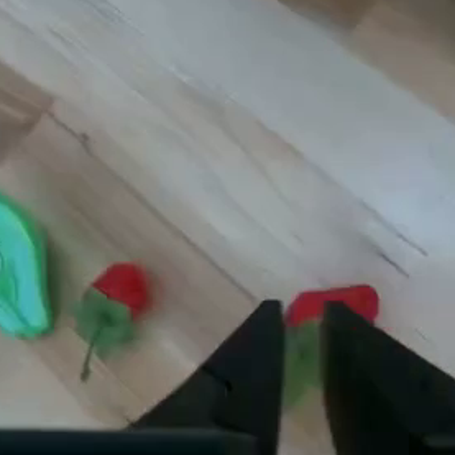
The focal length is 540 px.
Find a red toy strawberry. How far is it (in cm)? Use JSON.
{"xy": [114, 303], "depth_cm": 19.5}
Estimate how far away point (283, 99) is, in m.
0.215
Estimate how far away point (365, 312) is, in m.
0.185
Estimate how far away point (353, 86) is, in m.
0.209
